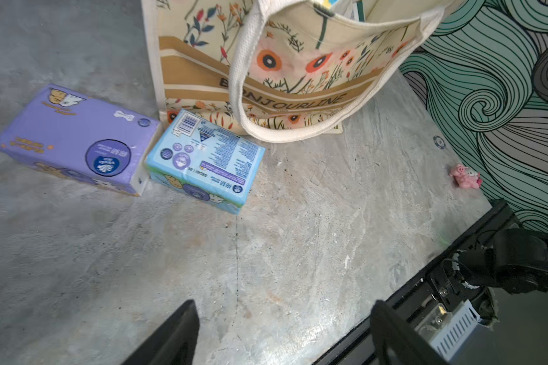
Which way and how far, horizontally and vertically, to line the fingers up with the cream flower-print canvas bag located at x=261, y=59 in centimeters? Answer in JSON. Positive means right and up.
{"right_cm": -2.5, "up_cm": 9.3}
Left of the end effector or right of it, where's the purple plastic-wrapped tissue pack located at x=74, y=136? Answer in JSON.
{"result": "left"}
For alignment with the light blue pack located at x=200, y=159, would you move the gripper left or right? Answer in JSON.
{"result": "left"}
